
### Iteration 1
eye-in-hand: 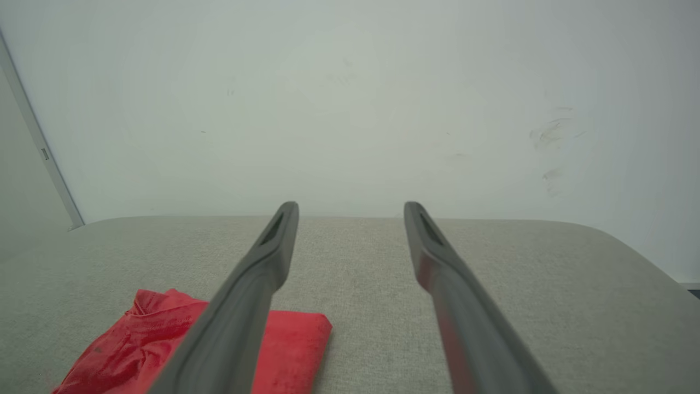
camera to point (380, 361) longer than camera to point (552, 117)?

No


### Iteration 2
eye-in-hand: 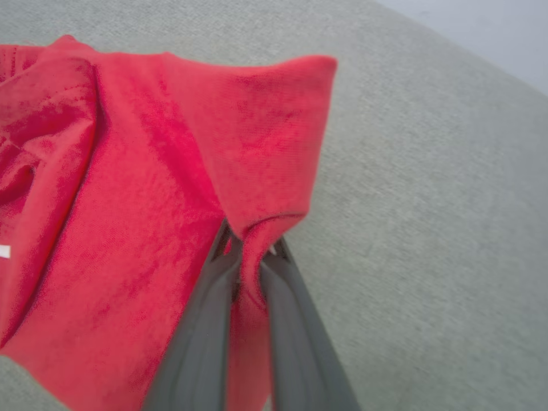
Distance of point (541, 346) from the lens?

18.4 cm

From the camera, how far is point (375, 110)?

21.7 cm

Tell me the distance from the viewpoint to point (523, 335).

18.4 cm

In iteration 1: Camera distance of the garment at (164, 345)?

24.1 cm


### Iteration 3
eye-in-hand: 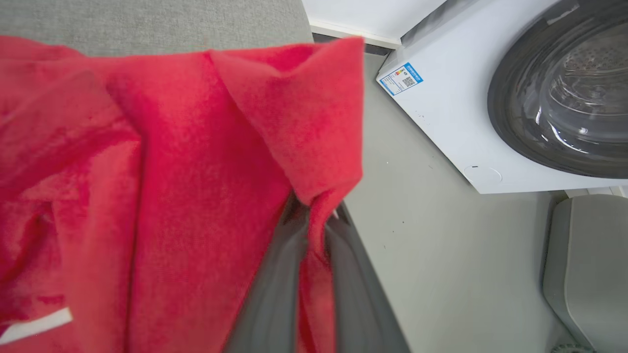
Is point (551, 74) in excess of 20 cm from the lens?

Yes


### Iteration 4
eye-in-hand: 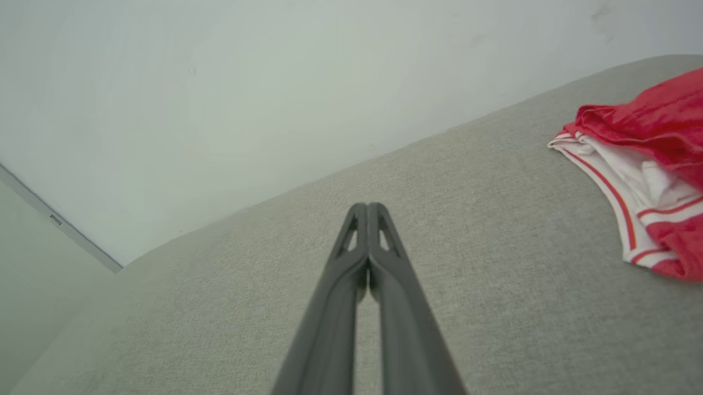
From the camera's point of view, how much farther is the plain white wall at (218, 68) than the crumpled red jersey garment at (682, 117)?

44.1 cm

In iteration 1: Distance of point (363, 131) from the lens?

64.4 cm

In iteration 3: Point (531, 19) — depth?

41.5 cm

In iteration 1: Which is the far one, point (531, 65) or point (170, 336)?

Point (531, 65)

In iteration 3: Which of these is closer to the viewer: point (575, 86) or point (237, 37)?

Point (237, 37)

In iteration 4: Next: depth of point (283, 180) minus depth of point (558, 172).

50.6 cm

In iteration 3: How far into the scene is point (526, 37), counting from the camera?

43.1 cm

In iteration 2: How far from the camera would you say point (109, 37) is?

19.7 cm

